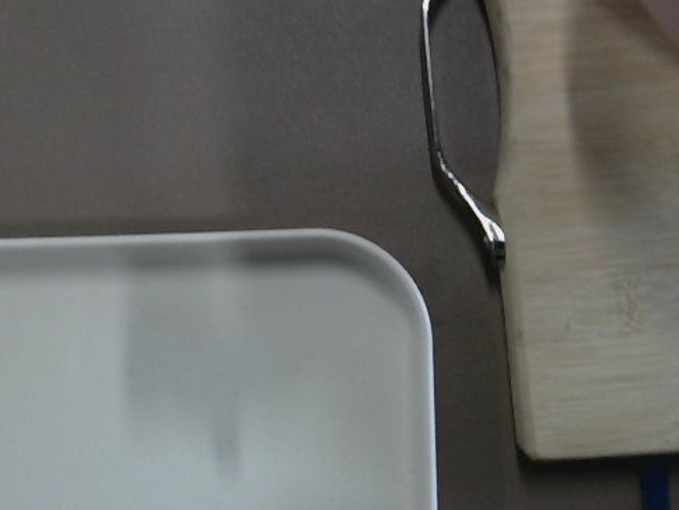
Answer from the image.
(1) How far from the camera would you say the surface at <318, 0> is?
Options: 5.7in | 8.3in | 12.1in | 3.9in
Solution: 8.3in
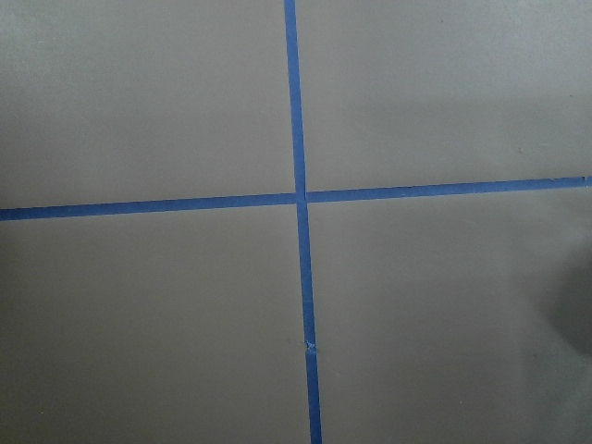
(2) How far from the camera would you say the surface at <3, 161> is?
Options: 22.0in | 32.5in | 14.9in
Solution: 14.9in
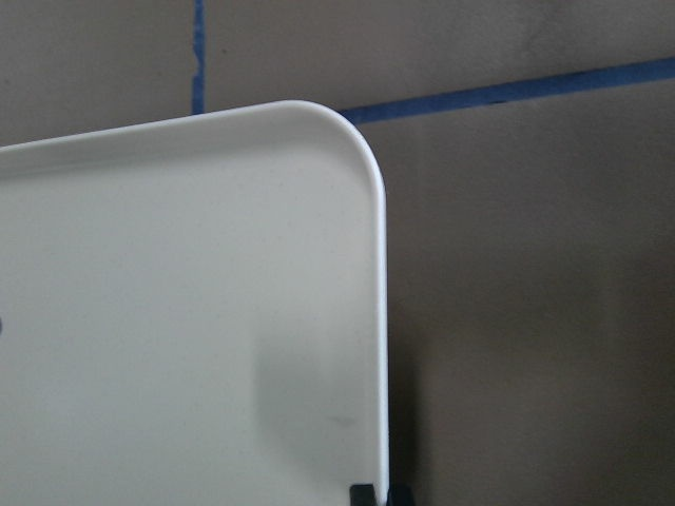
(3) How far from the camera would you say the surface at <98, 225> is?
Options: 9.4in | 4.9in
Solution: 9.4in
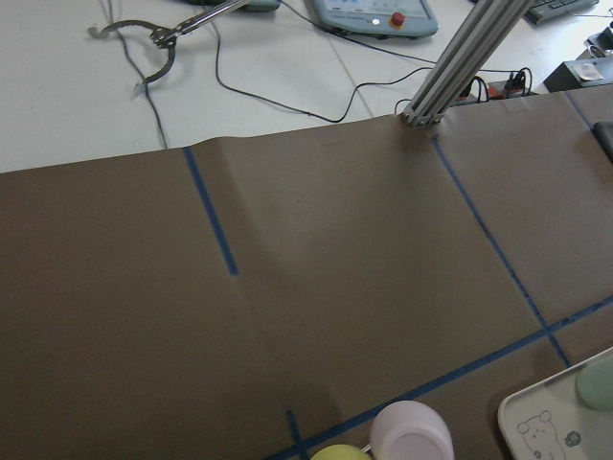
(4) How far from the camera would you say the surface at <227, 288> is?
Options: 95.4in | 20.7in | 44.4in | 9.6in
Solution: 20.7in
